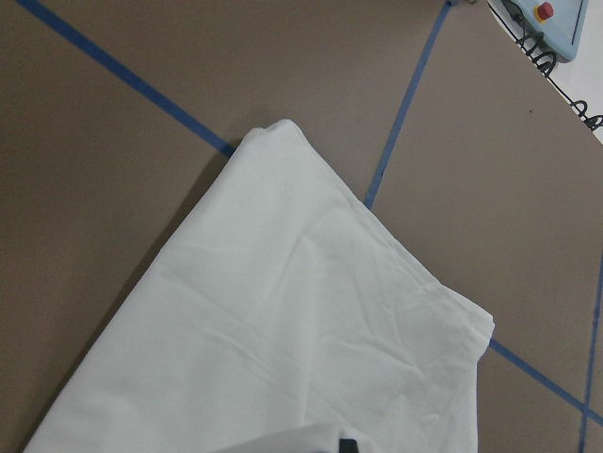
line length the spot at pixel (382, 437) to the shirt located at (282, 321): 5.4 in
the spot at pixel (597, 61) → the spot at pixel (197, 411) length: 43.4 in
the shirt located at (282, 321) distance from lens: 13.7 in
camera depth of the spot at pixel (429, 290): 17.1 in
